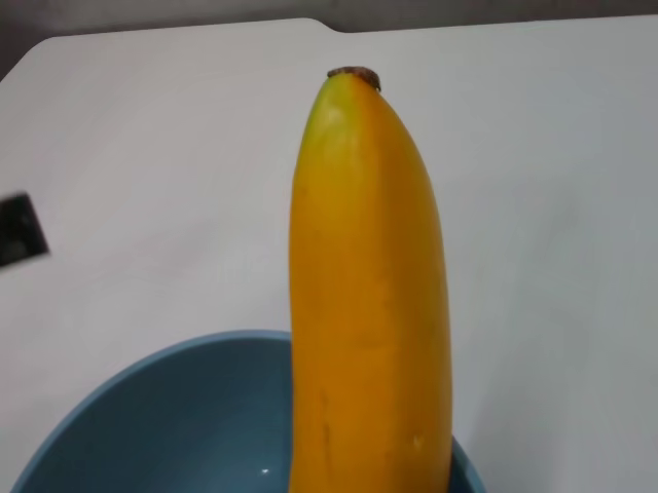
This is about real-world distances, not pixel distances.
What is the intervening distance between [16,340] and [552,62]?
0.382m

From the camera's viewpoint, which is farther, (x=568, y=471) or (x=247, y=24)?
(x=247, y=24)

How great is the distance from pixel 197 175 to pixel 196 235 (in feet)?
0.188

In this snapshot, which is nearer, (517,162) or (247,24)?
(517,162)

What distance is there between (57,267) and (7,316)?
0.044 meters

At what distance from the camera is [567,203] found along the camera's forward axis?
32.8cm

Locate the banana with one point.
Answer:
(370,309)

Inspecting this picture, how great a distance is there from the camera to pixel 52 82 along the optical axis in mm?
605

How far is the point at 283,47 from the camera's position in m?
0.495

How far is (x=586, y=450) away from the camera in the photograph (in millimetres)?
255

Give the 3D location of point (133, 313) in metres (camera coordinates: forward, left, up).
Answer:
(0.371, 0.120, -0.039)

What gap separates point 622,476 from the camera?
245 millimetres

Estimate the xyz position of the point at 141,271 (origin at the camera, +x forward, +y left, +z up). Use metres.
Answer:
(0.391, 0.122, -0.015)

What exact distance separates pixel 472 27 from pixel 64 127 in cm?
34.8

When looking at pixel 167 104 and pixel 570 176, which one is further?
pixel 167 104

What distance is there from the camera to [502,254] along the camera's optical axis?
0.323 metres

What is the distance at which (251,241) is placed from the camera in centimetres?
36.9

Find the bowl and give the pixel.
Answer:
(155,422)

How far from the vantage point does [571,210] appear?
0.324 metres
